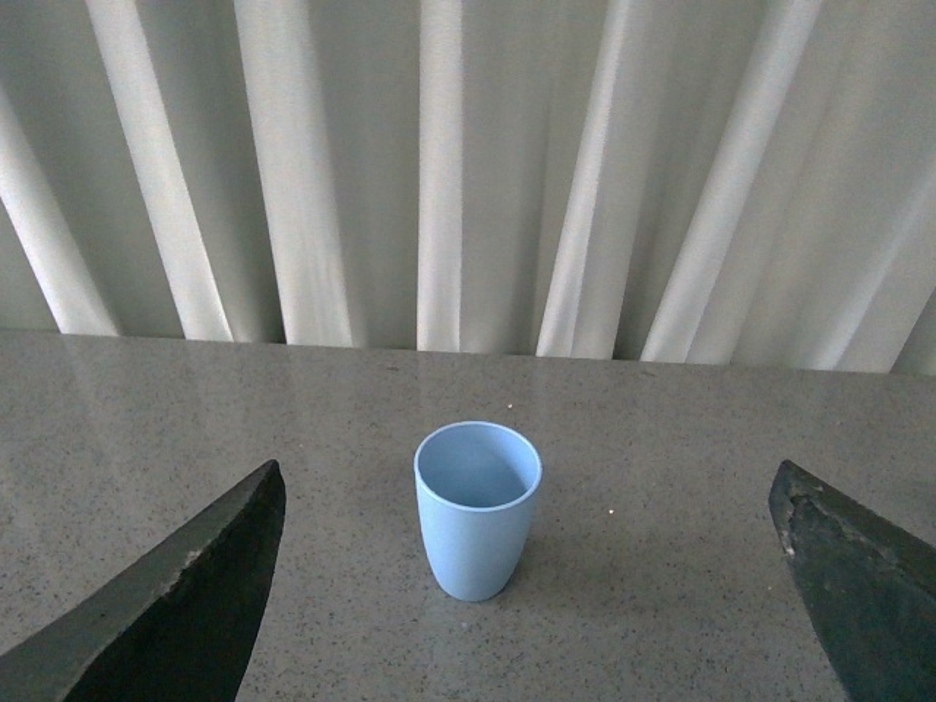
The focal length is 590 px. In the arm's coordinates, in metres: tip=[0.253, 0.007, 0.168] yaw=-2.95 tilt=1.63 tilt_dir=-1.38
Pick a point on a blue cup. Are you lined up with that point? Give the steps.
Blue cup: pixel (476, 512)
Where the gripper would land if lowered vertically: below the image
Error right in the image ≈ 0.001 m
Error up in the image ≈ 0.173 m
Image right, in the arm's axes = (cos(yaw), sin(yaw)) = (cos(-2.95), sin(-2.95)) = (-0.982, -0.190)
Image up, in the arm's axes = (-sin(yaw), cos(yaw)) = (0.190, -0.982)
Move = error right · image right + error up · image up = 0.001 · (-0.982, -0.190) + 0.173 · (0.190, -0.982) = (0.032, -0.170) m
Target = tip + move = (0.253, 0.007) + (0.032, -0.170) = (0.285, -0.163) m
Distance to move = √(0.032² + (-0.170)²) = 0.173 m
Lined up (within 0.02 m)? 0.173 ≥ 0.02, so no
